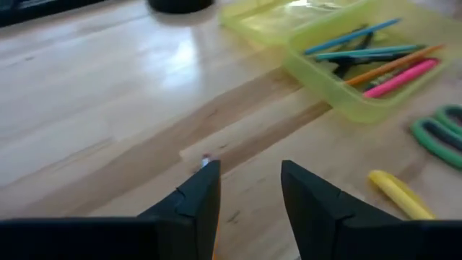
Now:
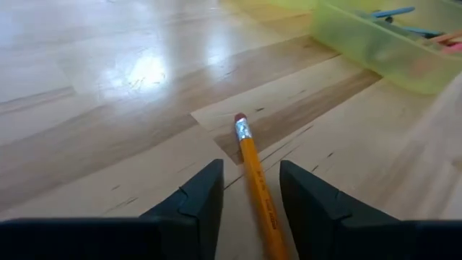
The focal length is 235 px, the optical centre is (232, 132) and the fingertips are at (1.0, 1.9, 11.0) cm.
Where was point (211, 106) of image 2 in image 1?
[193, 146]
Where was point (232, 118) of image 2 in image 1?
[201, 156]
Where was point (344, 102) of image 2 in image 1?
[288, 136]
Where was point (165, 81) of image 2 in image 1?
[168, 126]
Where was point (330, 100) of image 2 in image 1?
[277, 135]
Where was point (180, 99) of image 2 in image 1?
[175, 141]
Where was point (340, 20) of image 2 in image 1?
[299, 63]
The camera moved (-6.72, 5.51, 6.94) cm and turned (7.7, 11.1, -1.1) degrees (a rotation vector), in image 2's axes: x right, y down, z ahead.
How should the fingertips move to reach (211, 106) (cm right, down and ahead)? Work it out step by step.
Same point in image 1: (193, 146)
Lens distortion: small
With the camera's turn undone = (193, 146) rotated by (-7.7, -11.1, 1.1) degrees = (142, 179)
Disparity in y = 179 - 106 = 73 px
Pixels from centre = 179 - 132 = 47 px
Depth = (focal length * move down - pixels from centre * move ahead) / disparity = (235 * 5.51 - 47 * 6.94) / 73 = (1294.85 - 326.18) / 73 = 968.67 / 73 = 13.3 cm
Right of the camera = (x - centre x) * depth / focal length = (211 - 232) * 13.3 / 235 = -1.2 cm
Down from the camera = (y - centre y) * depth / focal length = (106 - 132) * 13.3 / 235 = -1.5 cm
From the fingertips = (right, down, depth) - fingertips = (-1.2, -1.5, 13.3) - (1.0, 1.9, 11.0) = (-2.2, -3.4, 2.3) cm
Would closing now pinch that exact spot? no
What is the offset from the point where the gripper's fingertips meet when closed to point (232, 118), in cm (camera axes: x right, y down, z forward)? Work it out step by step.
Same point in image 1: (201, 156)
Lens distortion: small
With the camera's turn undone = (201, 156) rotated by (-7.7, -11.1, 1.1) degrees = (151, 189)
Disparity in x = 151 - 232 = -81 px
Pixels from centre = 151 - 232 = -81 px
Depth = (focal length * move right - pixels from centre * move ahead) / disparity = (235 * (-6.72) - (-81) * 6.94) / (-81) = (-1579.2 - (-562.14)) / (-81) = -1017.06 / (-81) = 12.6 cm
Right of the camera = (x - centre x) * depth / focal length = (232 - 232) * 12.6 / 235 = 0.0 cm
Down from the camera = (y - centre y) * depth / focal length = (118 - 132) * 12.6 / 235 = -0.8 cm
From the fingertips = (right, down, depth) - fingertips = (0.0, -0.8, 12.6) - (1.0, 1.9, 11.0) = (-1.0, -2.7, 1.6) cm
Would closing now pinch that exact spot? no
